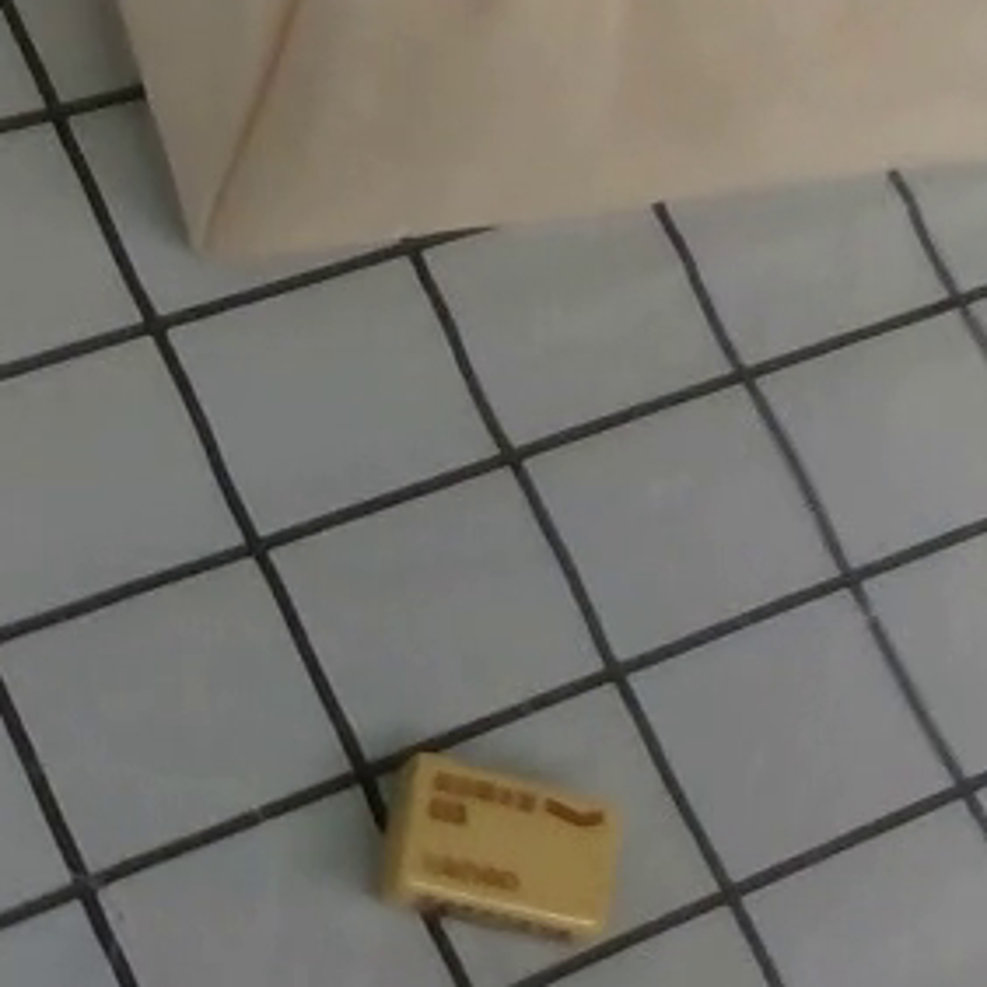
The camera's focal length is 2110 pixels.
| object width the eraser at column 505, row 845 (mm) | 23 |
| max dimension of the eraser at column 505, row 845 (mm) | 37 |
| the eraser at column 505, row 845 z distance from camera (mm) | 327 |
